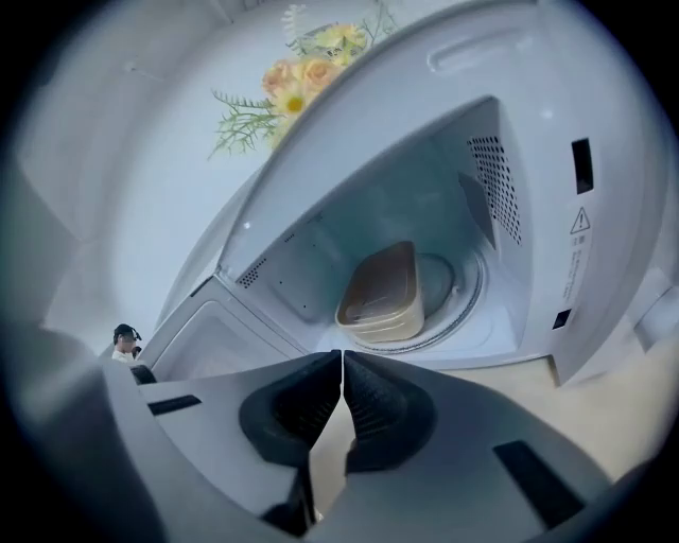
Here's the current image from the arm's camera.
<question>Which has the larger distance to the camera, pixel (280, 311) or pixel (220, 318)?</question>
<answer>pixel (280, 311)</answer>
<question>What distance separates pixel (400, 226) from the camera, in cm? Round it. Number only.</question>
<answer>33</answer>
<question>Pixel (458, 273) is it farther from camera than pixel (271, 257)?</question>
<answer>no</answer>
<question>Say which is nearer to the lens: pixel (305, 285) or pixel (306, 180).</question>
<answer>pixel (306, 180)</answer>
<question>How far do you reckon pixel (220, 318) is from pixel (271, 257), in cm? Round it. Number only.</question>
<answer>12</answer>
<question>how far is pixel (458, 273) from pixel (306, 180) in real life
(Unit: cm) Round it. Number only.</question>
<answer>23</answer>
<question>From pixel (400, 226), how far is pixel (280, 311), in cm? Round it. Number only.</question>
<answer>29</answer>
